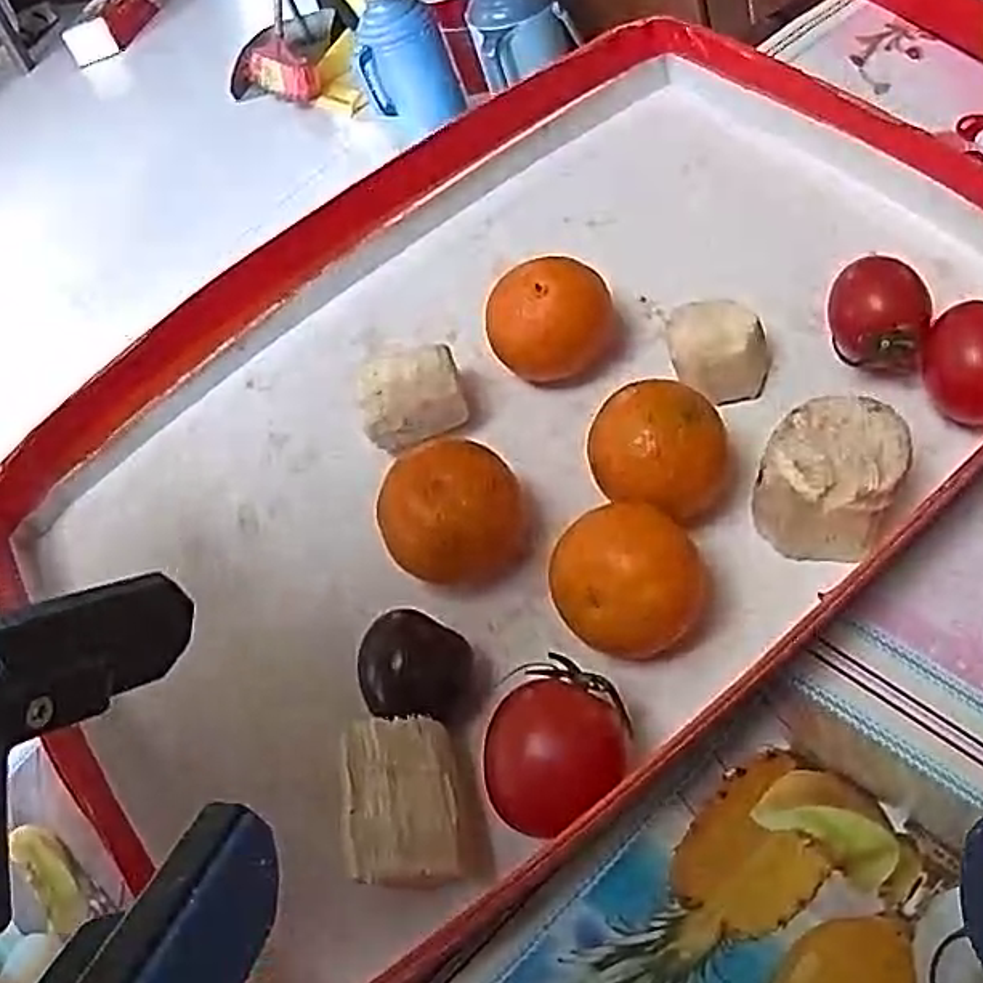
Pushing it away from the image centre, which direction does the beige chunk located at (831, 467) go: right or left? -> right
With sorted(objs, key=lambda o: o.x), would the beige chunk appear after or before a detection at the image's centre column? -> after
